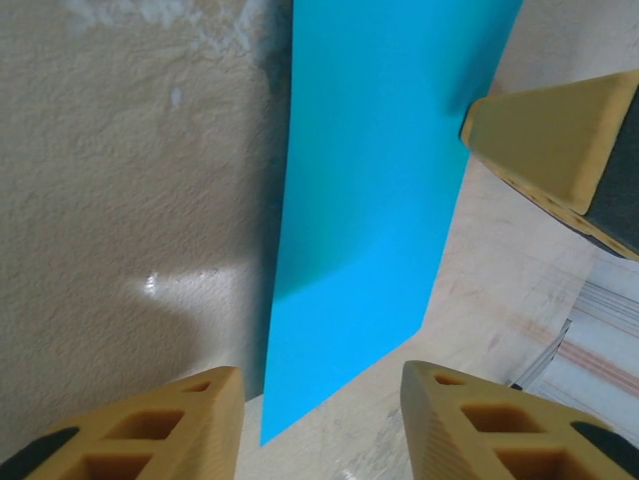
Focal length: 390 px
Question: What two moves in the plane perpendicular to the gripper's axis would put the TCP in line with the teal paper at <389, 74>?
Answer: Right by 1.8cm, up by 6.6cm

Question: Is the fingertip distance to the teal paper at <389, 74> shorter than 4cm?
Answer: No

